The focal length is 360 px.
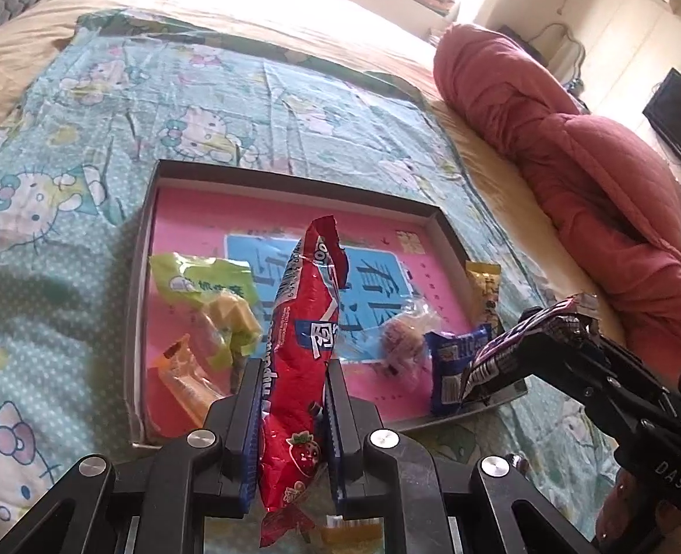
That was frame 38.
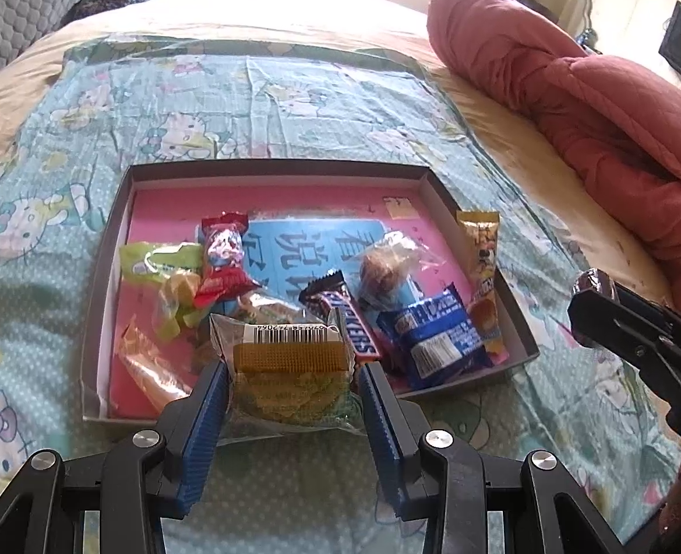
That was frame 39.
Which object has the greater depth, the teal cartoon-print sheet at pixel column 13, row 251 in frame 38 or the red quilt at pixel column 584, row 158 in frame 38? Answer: The red quilt.
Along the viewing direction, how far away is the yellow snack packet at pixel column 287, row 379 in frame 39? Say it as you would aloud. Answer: One hundred seven millimetres.
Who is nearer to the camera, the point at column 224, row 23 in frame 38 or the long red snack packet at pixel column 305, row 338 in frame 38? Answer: The long red snack packet at pixel column 305, row 338 in frame 38.
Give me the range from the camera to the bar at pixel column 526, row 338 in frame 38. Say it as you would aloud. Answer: One hundred forty-one millimetres.
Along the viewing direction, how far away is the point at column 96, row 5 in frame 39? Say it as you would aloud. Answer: Six hundred forty-six millimetres.
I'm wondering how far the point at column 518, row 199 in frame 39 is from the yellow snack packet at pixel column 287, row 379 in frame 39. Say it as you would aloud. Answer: Four hundred forty-three millimetres.
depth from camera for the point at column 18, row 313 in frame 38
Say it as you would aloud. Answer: One hundred fifty-nine millimetres.
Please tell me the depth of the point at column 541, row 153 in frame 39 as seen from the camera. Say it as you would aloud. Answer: Five hundred ninety-four millimetres.
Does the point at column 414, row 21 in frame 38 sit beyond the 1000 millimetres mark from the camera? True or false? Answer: True.
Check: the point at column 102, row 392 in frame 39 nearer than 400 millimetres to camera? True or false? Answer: True.
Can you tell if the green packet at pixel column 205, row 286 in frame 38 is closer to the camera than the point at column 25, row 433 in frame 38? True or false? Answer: False.
